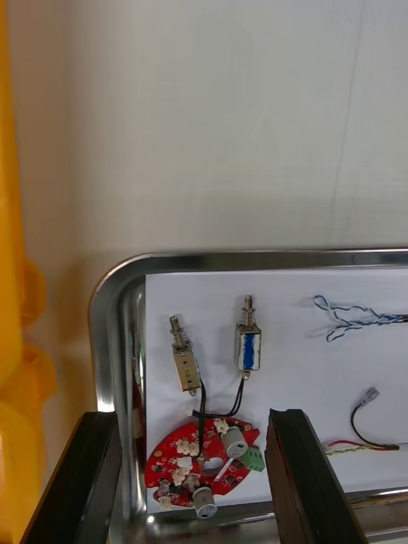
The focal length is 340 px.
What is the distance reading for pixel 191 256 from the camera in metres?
0.189

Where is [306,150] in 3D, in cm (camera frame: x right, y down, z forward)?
(7.1, -7.3, 21.4)

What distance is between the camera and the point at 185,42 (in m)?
0.187

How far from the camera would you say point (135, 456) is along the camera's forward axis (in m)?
0.247

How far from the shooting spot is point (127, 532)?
0.254 meters

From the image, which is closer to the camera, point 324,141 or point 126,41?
point 126,41

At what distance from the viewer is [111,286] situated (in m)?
0.187

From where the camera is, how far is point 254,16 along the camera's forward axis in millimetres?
189

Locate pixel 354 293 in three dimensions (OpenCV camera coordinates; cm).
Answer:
(11.7, 2.2, 24.5)

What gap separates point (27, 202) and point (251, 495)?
291mm

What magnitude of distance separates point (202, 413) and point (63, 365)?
0.105 meters

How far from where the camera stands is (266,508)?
285 mm

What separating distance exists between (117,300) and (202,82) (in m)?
0.137

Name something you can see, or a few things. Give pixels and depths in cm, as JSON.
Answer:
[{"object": "red circuit board", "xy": [205, 463], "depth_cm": 25.9}]

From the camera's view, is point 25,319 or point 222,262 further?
point 25,319

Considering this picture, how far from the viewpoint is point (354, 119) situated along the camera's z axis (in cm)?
21.3

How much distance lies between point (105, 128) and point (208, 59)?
7.2 cm

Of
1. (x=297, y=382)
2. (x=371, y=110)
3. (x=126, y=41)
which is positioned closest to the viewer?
(x=126, y=41)
